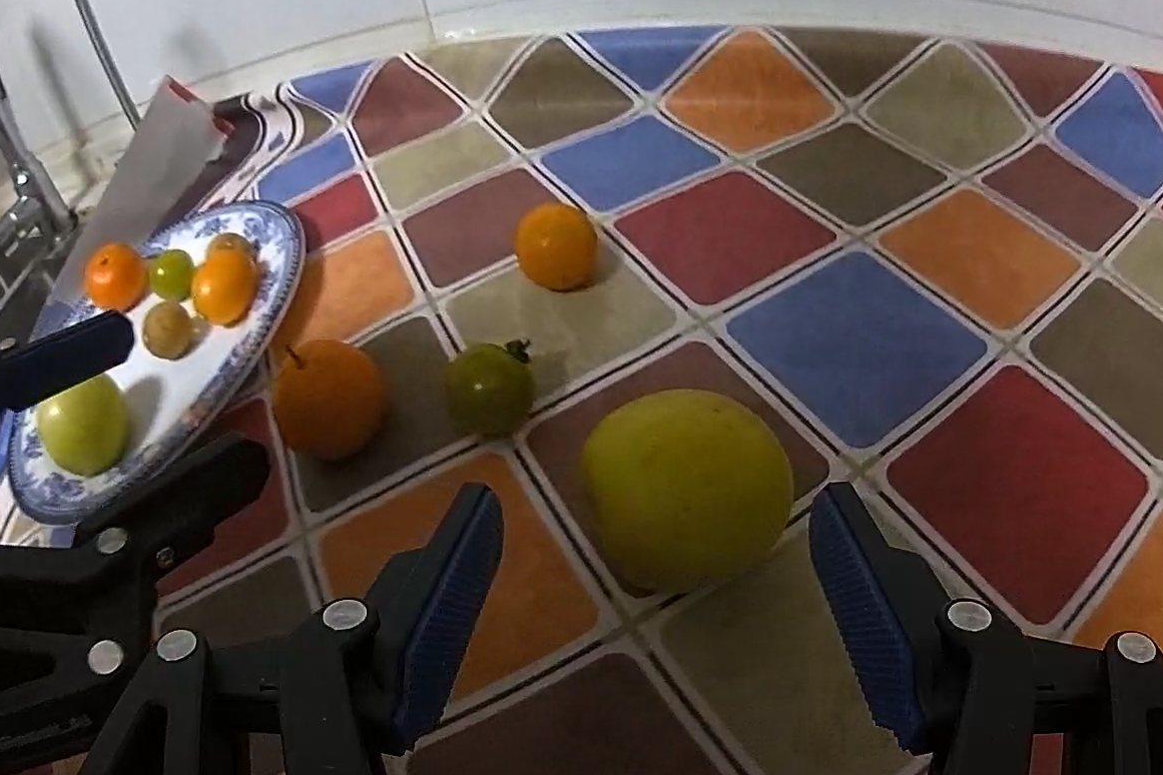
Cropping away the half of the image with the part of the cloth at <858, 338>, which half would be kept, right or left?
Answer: left
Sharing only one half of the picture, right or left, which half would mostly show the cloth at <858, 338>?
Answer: right
